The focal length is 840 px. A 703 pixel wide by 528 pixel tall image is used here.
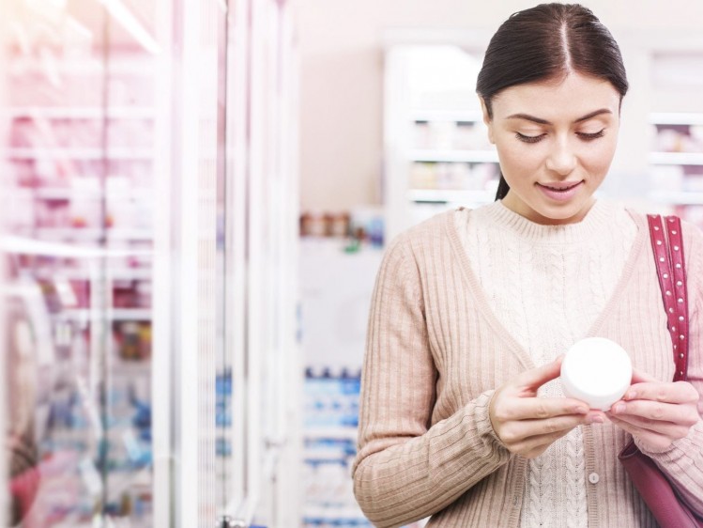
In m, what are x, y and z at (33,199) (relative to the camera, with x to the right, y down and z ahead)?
(-0.49, -0.10, 1.31)

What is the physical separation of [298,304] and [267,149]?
1571mm

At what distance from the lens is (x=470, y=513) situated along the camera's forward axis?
1.10 metres

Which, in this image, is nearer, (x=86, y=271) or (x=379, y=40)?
(x=86, y=271)

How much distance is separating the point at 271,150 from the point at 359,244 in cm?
174

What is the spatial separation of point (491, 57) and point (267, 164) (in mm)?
1939

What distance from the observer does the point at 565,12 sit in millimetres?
1103

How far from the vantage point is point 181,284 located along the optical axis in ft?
4.44

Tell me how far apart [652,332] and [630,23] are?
5182 millimetres

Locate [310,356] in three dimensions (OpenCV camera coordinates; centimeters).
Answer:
(-23, 51, 462)

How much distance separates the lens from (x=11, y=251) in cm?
95

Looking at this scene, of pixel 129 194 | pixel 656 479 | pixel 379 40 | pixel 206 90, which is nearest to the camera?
pixel 656 479

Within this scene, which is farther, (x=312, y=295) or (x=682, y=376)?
(x=312, y=295)

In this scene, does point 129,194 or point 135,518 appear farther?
point 129,194

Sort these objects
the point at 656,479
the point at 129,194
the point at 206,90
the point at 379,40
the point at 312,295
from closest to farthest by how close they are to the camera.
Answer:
1. the point at 656,479
2. the point at 206,90
3. the point at 129,194
4. the point at 312,295
5. the point at 379,40

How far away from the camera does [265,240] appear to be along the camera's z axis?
9.54 feet

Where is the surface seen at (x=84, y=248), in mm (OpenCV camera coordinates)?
(-557, -32, 1778)

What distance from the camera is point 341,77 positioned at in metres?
5.74

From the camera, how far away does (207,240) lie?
155 centimetres

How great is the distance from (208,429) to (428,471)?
67cm

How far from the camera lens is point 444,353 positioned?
112 centimetres

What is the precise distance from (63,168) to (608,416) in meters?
1.28

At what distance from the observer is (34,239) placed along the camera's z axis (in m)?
1.34
